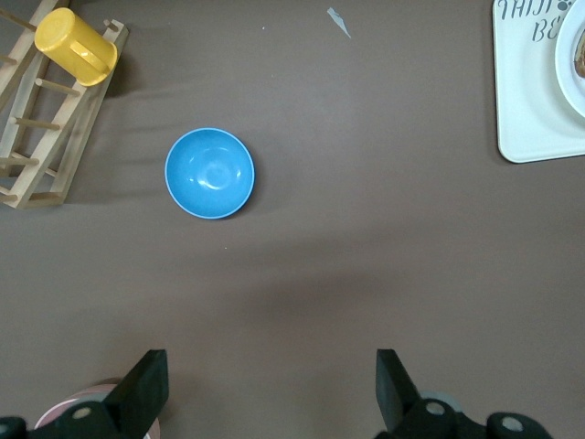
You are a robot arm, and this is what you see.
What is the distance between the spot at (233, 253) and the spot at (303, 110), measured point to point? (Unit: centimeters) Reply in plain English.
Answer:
The spot at (233, 253) and the spot at (303, 110) are 26.1 centimeters apart.
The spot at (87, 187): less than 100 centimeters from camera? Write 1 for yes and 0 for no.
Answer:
1
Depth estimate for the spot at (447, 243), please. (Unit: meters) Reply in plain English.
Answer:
Along the camera's viewing axis, the spot at (447, 243) is 0.585 meters out.
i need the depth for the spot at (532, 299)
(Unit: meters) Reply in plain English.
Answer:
Seen from the camera, the spot at (532, 299) lies at a depth of 0.597 meters.
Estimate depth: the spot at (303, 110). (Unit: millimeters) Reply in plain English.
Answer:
The distance between the lens and the spot at (303, 110) is 558 millimeters.
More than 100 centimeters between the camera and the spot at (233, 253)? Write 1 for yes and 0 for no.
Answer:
0
